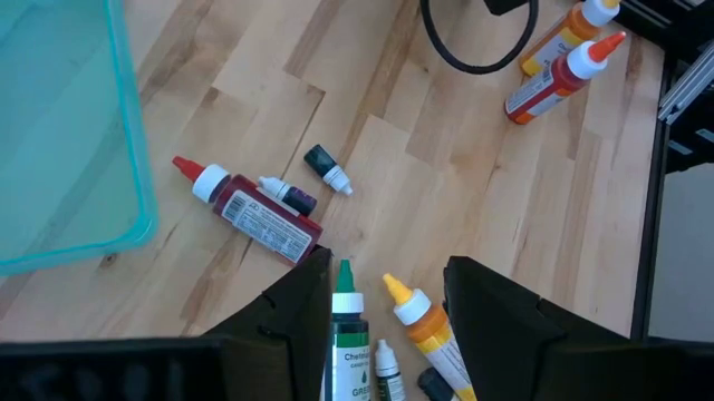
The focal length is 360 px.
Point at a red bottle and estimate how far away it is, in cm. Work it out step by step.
Location: (259, 215)
Edges: (231, 222), (256, 183)
Size in pixels = sqrt((256 - 231)^2 + (222 - 183)^2) = 46 px
Actual size ≈ 3.3 cm
Distance = focal length * actual size / size in pixels = 360 * 3.3 / 46 = 25.8 cm
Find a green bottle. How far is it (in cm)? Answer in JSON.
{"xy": [348, 354], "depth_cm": 24.7}
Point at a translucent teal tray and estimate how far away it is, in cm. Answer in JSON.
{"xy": [78, 204], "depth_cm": 25.7}
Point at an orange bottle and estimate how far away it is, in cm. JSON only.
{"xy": [422, 316], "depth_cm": 27.2}
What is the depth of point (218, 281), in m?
0.269
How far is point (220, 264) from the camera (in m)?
0.272
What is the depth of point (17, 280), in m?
0.238
